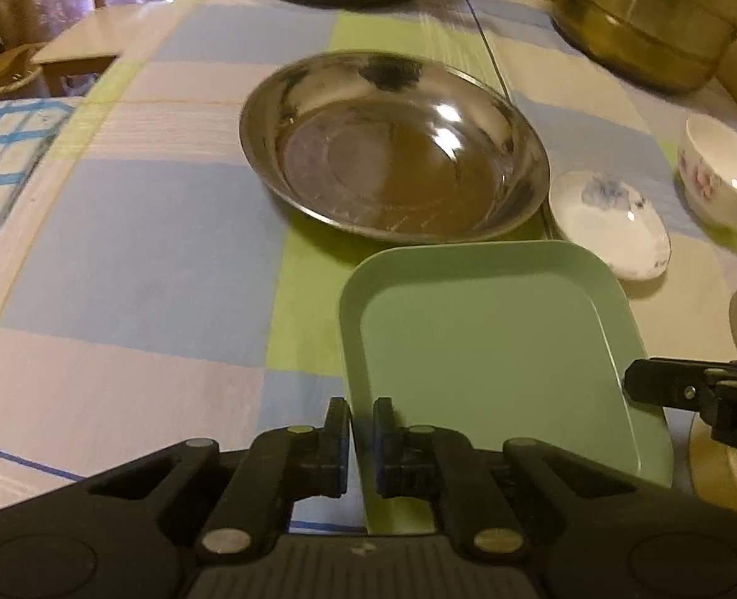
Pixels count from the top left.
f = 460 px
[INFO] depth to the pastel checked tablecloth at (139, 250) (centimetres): 26.1
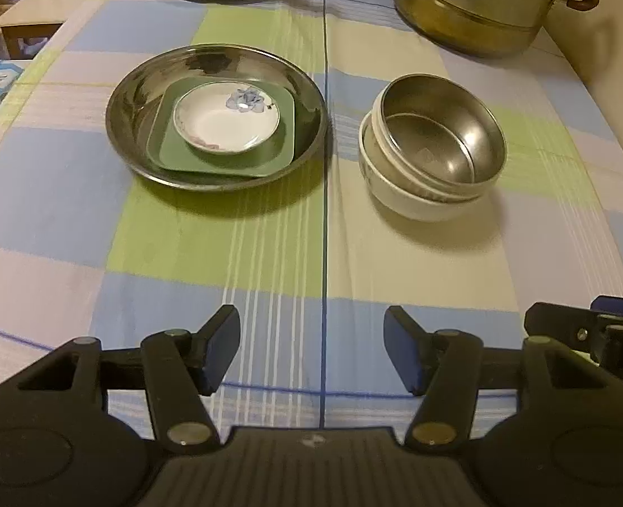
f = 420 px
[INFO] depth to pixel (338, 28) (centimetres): 53.5
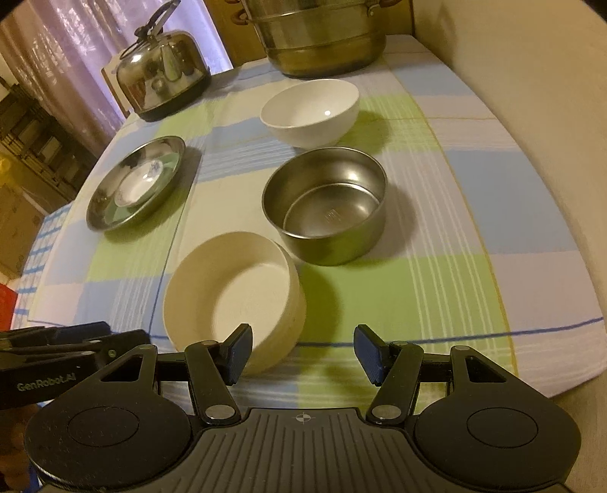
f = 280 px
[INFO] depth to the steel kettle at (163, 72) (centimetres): 47.2
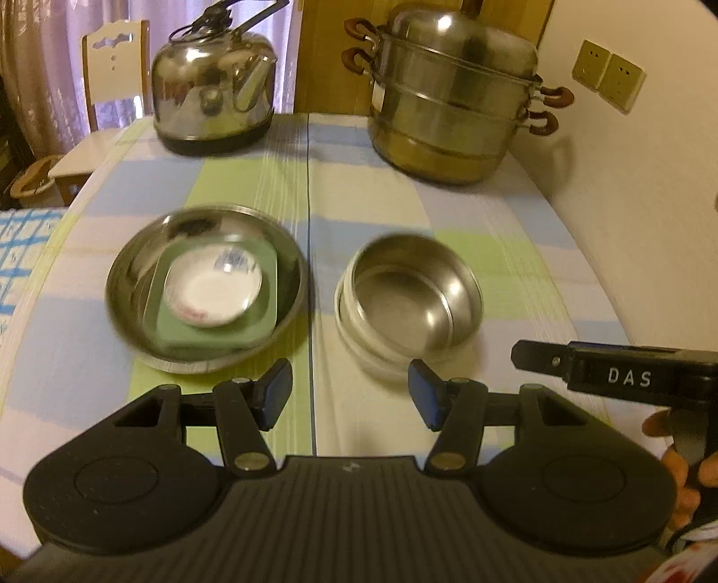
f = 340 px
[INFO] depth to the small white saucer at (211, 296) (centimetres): 32.9
